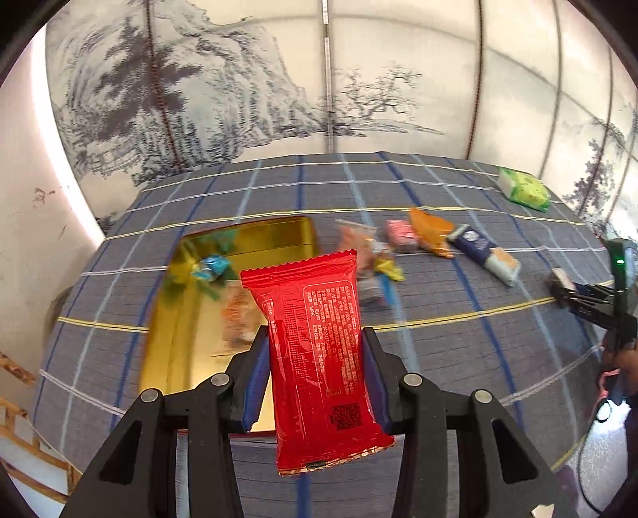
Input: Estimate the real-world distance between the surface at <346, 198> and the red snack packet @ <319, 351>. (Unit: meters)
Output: Approx. 0.355 meters
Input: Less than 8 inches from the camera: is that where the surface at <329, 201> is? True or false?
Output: False
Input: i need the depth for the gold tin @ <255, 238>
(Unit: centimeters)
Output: Approx. 31.3 centimeters
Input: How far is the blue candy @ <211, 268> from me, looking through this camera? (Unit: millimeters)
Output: Approx. 279 millimeters
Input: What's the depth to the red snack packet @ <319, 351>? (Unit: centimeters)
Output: Approx. 11.0 centimeters
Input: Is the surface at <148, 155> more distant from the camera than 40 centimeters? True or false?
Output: True
